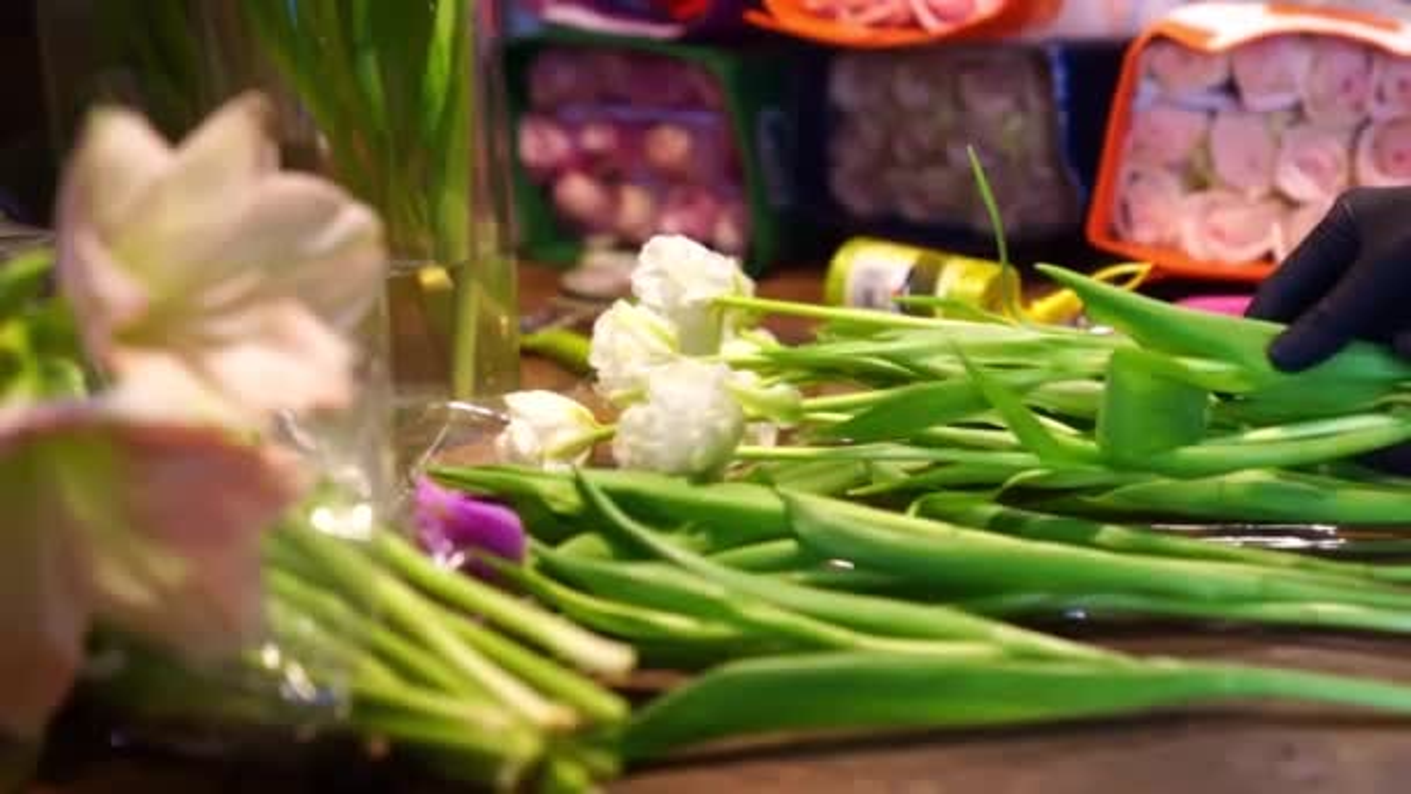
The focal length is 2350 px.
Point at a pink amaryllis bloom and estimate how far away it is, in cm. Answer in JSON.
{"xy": [214, 263], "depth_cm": 94.9}
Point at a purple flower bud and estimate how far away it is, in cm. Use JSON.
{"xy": [465, 528], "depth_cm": 117.5}
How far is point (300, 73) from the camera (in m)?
1.471
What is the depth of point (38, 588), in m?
0.931
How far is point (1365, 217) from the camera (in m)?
1.373
